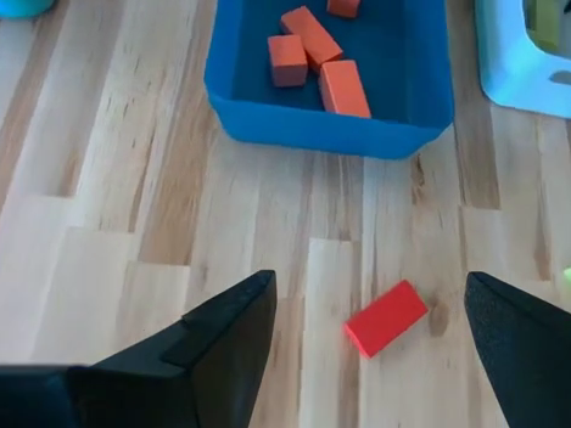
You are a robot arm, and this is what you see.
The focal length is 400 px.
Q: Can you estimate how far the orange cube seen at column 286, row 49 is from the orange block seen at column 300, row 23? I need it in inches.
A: 1.8 inches
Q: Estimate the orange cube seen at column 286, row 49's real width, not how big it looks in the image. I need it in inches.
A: 1.2 inches
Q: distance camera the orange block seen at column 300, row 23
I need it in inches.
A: 14.2 inches
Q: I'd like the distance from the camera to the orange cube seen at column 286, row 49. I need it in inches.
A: 13.2 inches
